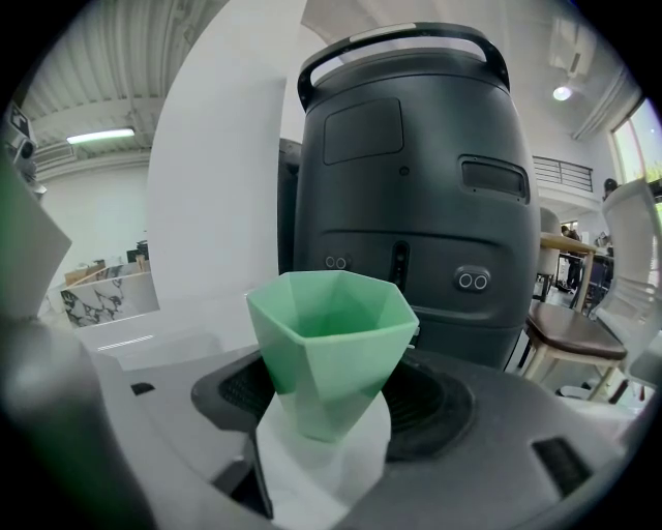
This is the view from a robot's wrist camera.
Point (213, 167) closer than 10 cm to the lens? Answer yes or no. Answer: no
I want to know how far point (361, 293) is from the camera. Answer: 8.7 cm.
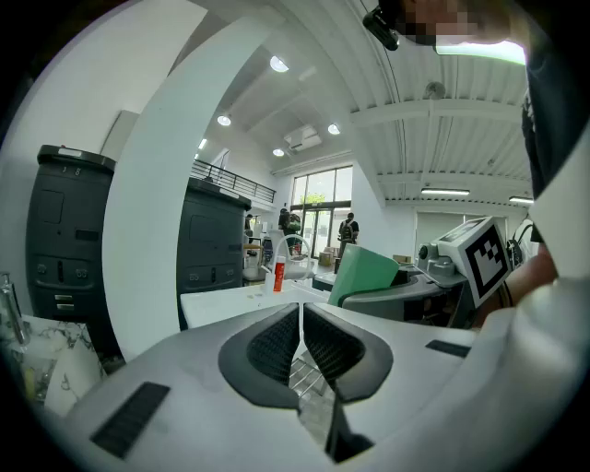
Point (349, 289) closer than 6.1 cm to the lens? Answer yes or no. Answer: no
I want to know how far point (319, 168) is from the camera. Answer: 623.9 cm.
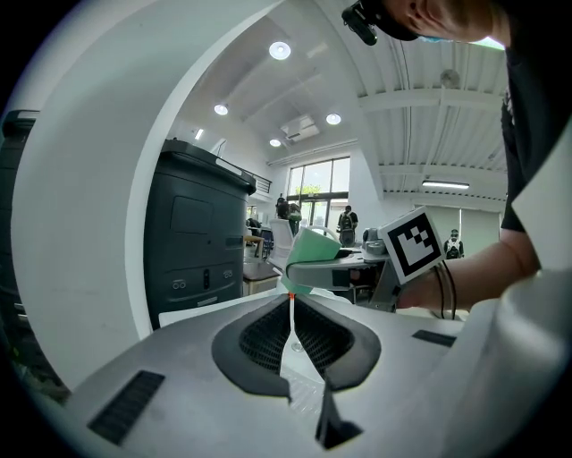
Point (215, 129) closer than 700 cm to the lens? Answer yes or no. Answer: yes
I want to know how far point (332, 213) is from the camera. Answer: 571.0 cm.
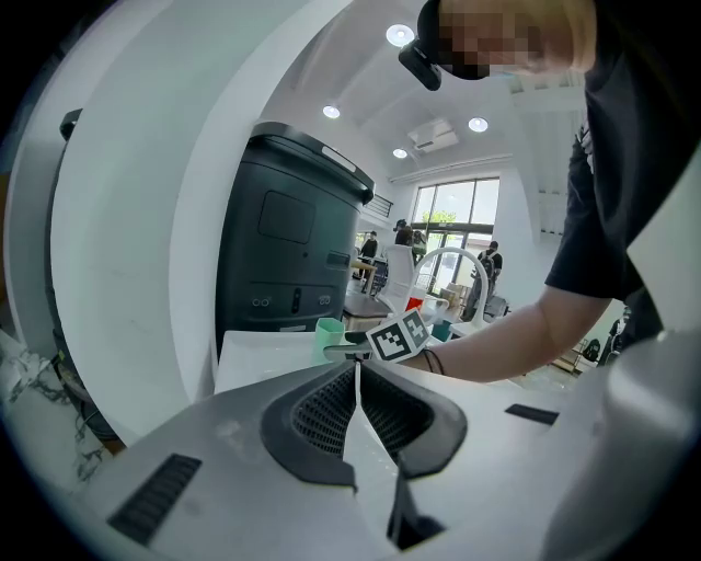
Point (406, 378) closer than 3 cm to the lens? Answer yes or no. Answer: no
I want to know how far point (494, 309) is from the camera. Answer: 297.7 cm.
